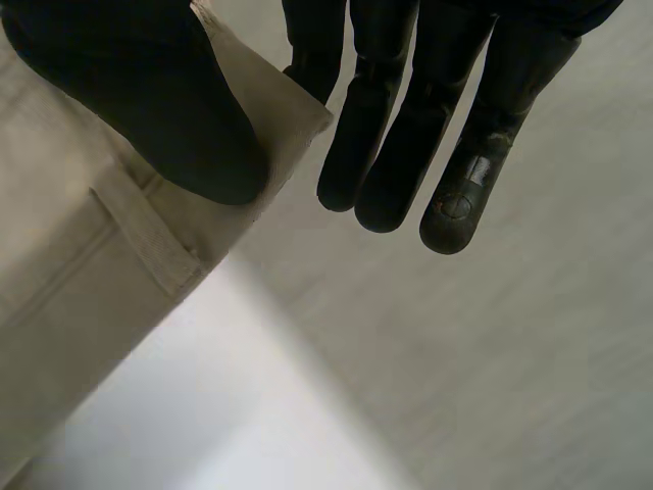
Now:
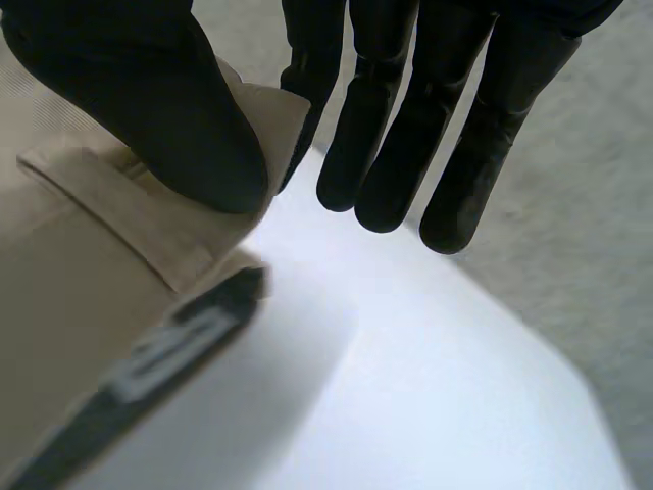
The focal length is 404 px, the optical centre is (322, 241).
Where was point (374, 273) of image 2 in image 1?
[256, 423]
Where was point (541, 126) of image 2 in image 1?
[452, 294]
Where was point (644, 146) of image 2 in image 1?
[535, 334]
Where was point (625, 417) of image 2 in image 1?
out of view
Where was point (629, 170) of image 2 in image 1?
[521, 352]
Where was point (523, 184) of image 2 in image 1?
[431, 342]
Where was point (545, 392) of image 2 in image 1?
out of view
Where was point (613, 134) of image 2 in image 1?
[511, 317]
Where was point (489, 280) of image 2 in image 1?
[388, 424]
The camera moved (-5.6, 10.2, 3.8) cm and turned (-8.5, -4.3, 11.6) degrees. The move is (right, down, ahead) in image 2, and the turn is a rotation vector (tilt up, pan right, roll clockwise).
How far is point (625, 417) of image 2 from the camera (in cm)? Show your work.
Same point in image 1: out of view, so can't triangulate
Estimated depth ≈ 59.0 cm
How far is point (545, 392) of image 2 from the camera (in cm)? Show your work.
Same point in image 1: out of view, so can't triangulate
Estimated depth ≈ 45.1 cm
